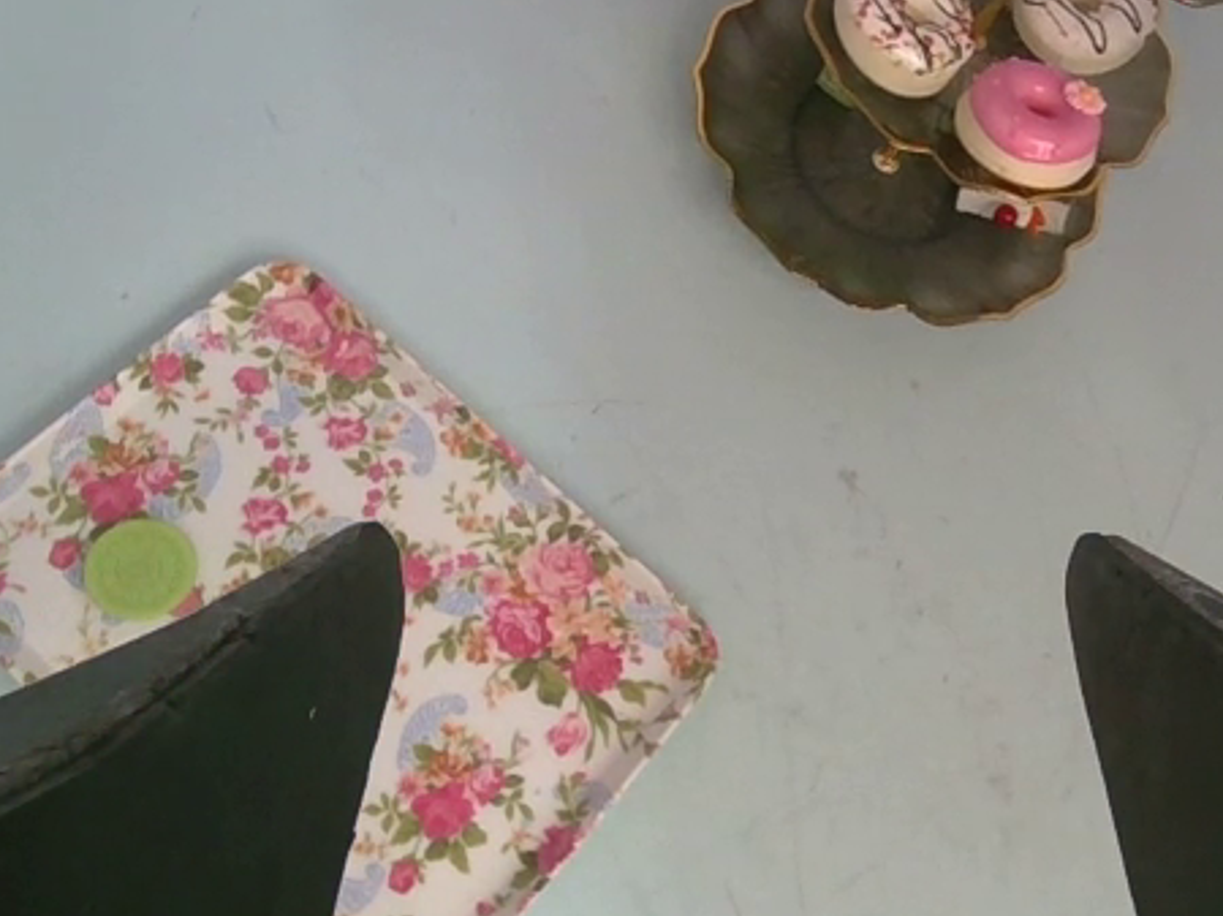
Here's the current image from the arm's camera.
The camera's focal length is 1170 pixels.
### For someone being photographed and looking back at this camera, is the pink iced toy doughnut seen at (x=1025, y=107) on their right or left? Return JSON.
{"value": "left"}

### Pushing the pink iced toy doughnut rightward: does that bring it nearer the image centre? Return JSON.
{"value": "no"}

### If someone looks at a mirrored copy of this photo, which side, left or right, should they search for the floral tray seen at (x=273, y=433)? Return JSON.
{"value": "right"}

